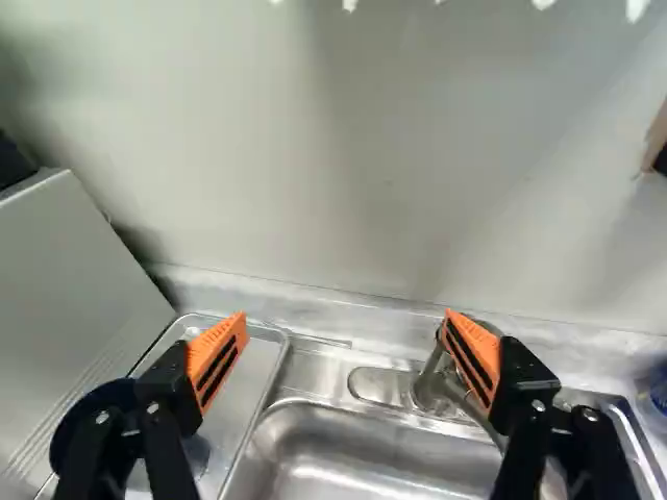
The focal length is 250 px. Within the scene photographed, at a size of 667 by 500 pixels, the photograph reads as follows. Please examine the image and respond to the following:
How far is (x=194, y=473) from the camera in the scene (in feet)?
1.044

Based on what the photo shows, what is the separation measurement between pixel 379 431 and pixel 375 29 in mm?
511

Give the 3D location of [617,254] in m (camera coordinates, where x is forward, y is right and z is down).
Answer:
(0.295, 0.334, -0.008)

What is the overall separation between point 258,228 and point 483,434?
1.475 ft

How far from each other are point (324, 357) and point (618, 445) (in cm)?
40.2

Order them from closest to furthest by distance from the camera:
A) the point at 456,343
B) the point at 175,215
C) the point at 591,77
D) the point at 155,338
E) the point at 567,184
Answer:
the point at 456,343
the point at 591,77
the point at 567,184
the point at 175,215
the point at 155,338

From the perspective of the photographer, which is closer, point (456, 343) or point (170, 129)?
point (456, 343)

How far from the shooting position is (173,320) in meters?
0.480

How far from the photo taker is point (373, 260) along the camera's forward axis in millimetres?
381

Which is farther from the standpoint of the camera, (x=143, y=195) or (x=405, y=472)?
(x=405, y=472)

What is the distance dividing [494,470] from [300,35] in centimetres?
62.2

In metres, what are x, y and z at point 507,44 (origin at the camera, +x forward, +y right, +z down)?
(0.197, 0.133, -0.176)

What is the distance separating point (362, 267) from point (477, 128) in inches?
9.09

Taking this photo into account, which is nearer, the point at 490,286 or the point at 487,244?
the point at 487,244

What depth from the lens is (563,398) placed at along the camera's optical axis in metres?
0.396

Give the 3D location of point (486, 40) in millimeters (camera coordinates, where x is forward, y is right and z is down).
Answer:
(197, 117, -180)

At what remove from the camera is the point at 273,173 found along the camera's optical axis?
1.042ft

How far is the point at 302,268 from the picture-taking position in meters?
0.425

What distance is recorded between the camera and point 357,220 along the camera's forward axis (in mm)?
338

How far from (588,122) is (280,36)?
290 millimetres

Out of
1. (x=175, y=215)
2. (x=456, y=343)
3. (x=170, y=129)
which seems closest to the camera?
(x=456, y=343)

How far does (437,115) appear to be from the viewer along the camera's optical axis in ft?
0.787

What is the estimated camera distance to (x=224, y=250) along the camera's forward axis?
43.6 centimetres
